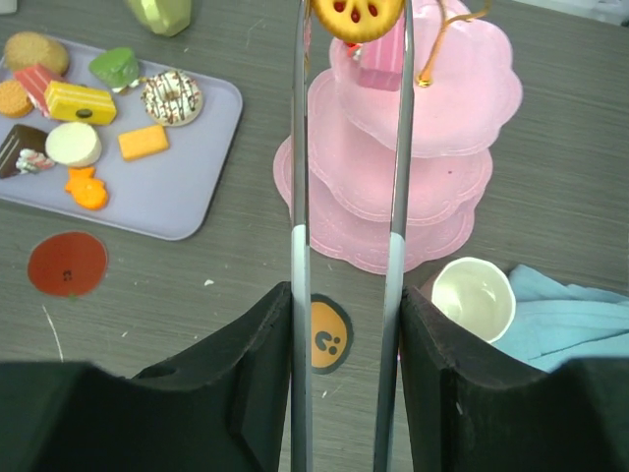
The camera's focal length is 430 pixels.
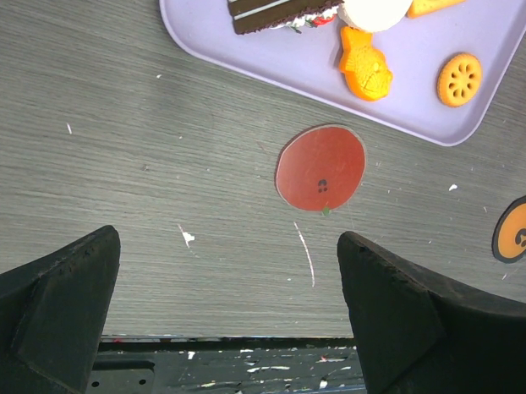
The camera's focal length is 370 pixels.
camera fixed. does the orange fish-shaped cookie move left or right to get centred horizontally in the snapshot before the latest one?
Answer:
right
